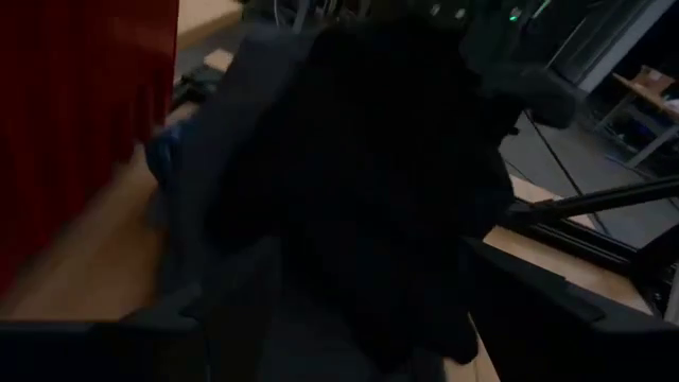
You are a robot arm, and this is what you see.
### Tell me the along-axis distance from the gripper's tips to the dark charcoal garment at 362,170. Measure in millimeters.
127 mm ahead.

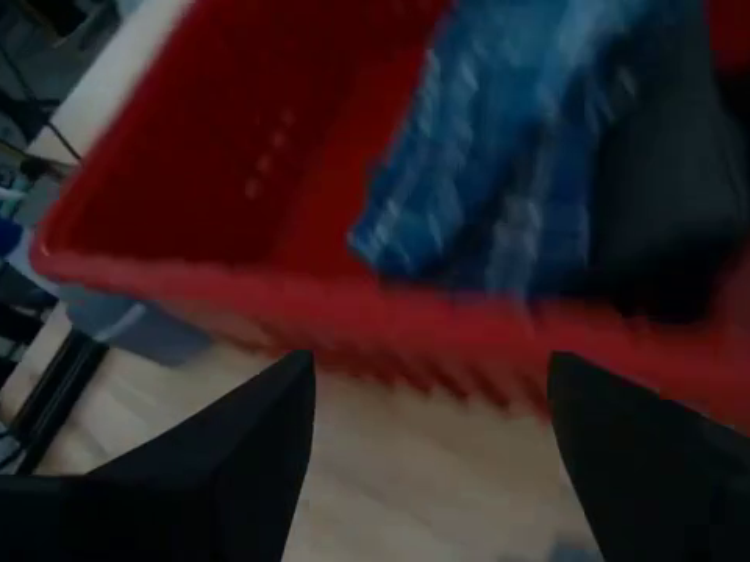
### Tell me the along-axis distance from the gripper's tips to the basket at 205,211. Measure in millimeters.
380 mm ahead.

